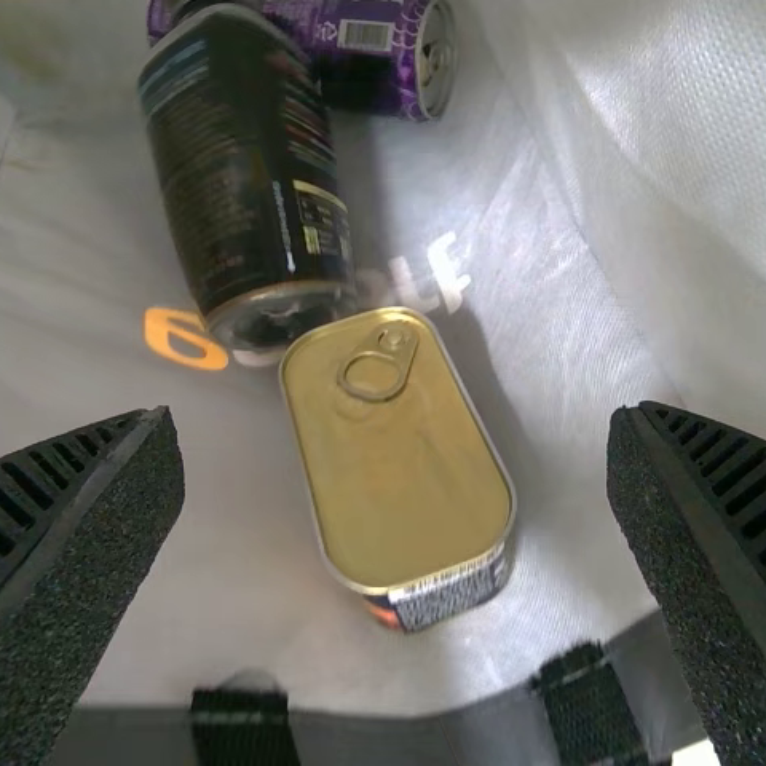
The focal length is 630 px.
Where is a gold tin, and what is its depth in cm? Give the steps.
Location: (391, 454)
Edges: (336, 323), (456, 614)
Size in pixels = √((456 - 336)² + (614 - 323)²) = 315 px
Physical size ≈ 10.7 cm
Distance from the camera = focal length · physical size / size in pixels = 630 · 10.7 / 315 = 21.4 cm
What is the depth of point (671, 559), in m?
0.087
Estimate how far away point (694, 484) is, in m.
0.088
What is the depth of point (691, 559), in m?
0.079
